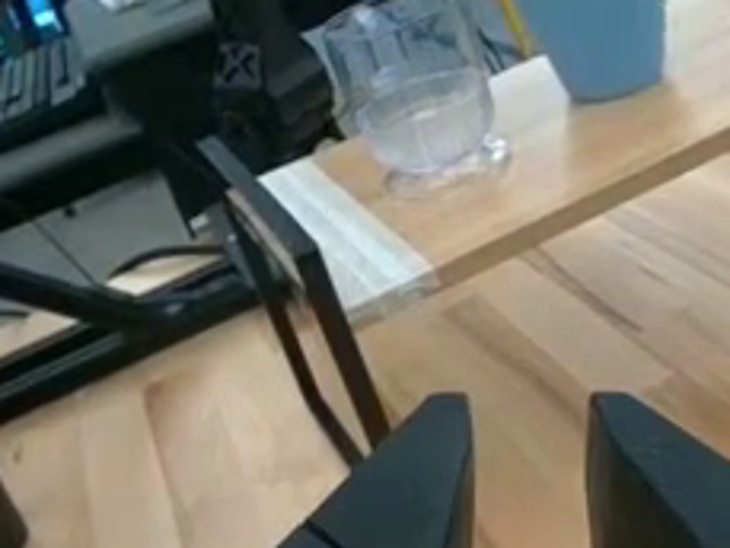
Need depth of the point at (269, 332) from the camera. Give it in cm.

It's roughly 76.2 cm from the lens.

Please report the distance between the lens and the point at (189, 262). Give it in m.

0.881 m from the camera.

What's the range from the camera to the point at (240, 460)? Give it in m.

It's 0.627 m away.

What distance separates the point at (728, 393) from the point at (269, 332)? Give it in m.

Approximately 0.351 m.

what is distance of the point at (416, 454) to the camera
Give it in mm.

Approximately 88 mm.

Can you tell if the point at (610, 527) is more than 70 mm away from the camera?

yes

